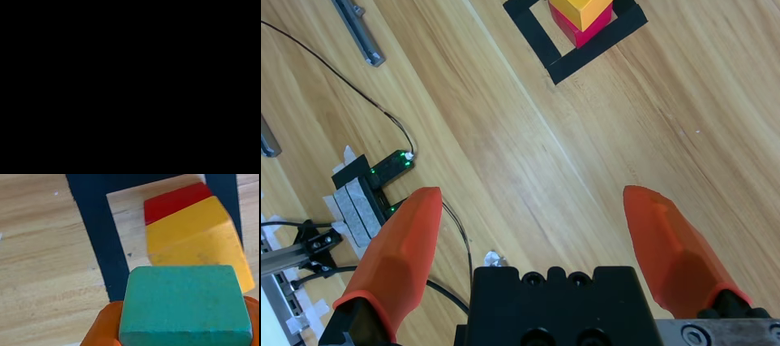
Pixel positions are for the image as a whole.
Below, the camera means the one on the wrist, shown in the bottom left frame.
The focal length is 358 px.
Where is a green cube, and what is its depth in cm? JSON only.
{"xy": [184, 329], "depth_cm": 11.2}
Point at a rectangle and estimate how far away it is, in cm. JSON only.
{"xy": [93, 210], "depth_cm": 22.8}
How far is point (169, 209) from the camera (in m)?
0.198
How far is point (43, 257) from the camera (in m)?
0.244
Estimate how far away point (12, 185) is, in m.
0.217
